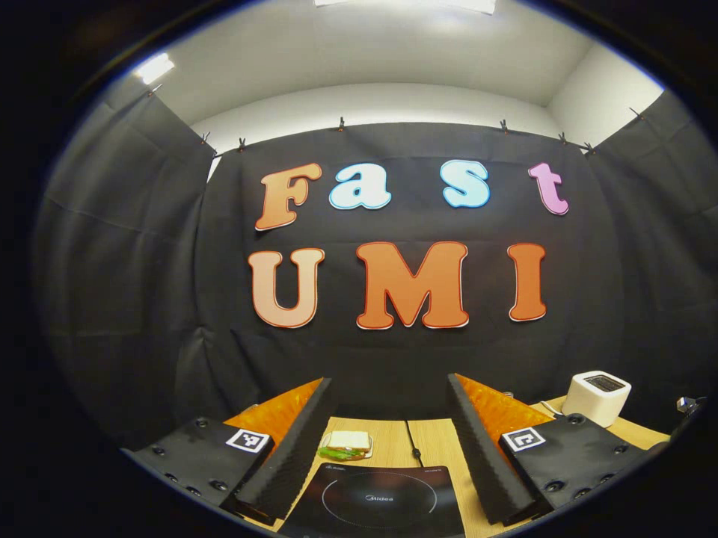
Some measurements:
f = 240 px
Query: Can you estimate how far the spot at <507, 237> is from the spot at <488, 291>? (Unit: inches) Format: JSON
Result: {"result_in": 8}
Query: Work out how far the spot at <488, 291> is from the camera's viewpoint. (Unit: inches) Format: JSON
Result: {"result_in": 24}
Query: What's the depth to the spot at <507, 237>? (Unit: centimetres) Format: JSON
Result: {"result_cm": 63}
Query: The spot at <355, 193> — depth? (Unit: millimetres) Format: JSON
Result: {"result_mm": 773}
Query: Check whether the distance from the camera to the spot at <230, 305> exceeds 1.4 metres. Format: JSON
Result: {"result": false}
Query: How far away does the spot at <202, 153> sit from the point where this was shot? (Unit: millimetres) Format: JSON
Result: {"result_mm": 849}
